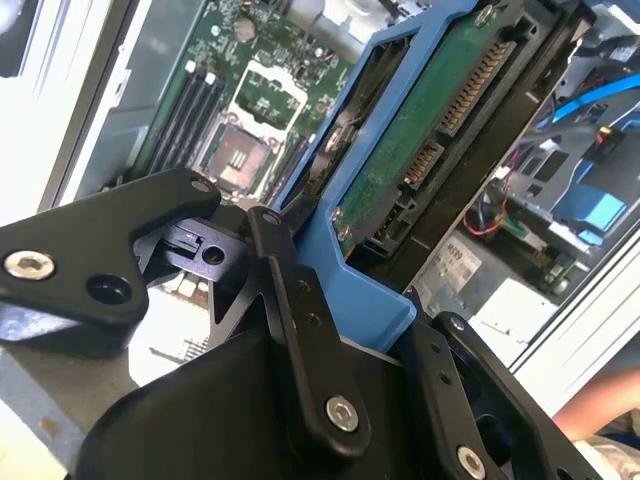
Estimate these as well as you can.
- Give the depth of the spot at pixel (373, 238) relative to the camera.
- Roughly 4.6 in.
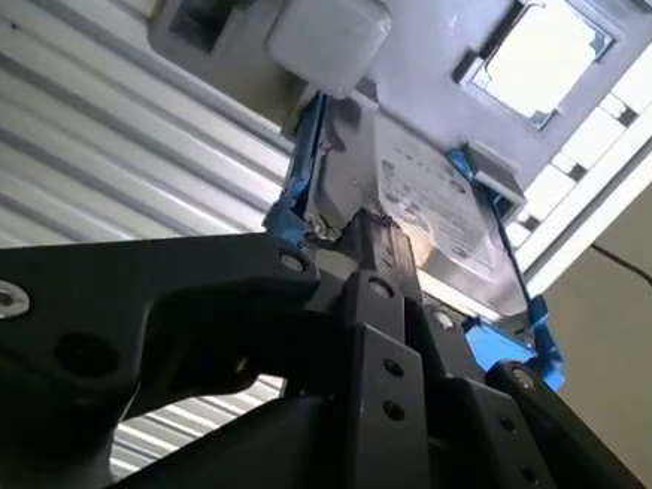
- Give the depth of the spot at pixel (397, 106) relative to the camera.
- Roughly 12.4 in.
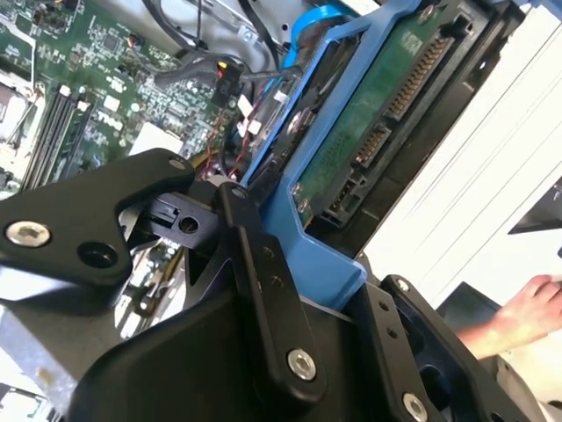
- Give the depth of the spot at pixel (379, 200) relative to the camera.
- Roughly 4.5 in.
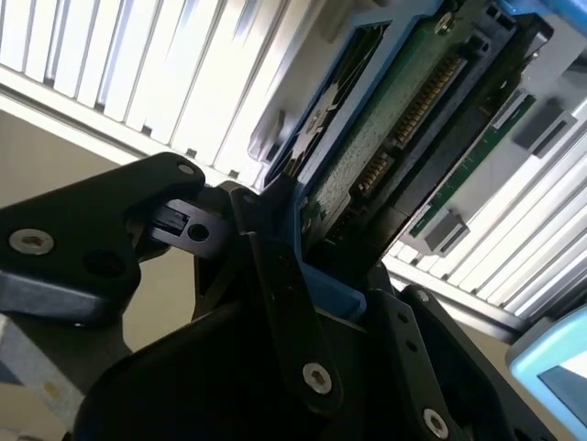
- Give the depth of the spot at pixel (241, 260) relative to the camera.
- Roughly 3.7 in.
